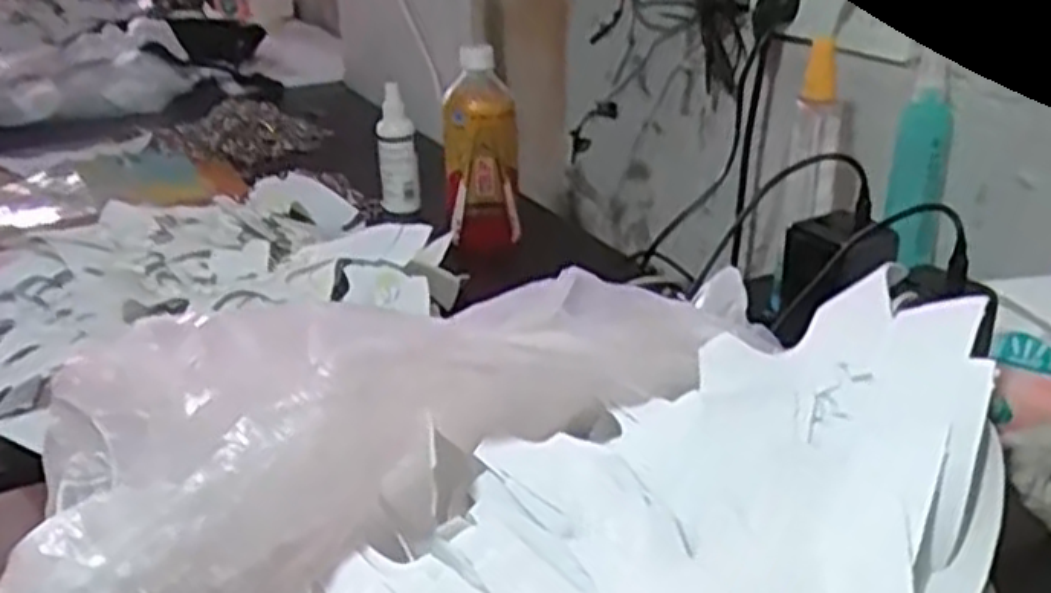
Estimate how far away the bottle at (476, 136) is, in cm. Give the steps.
Endpoints: (477, 43), (487, 251)
Actual span: about 18.9 cm
Span in the image = sqrt((487 - 477)^2 + (251 - 43)^2) = 208 px
Focal length: about 1020 px
Depth = focal length * actual span / span in the image = 1020 * 18.9 / 208 = 92.7 cm
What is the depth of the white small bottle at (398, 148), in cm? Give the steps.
Endpoints: (392, 82), (402, 215)
Actual span: about 13.4 cm
Span in the image = sqrt((402 - 392)^2 + (215 - 82)^2) = 133 px
Depth = focal length * actual span / span in the image = 1020 * 13.4 / 133 = 102.8 cm
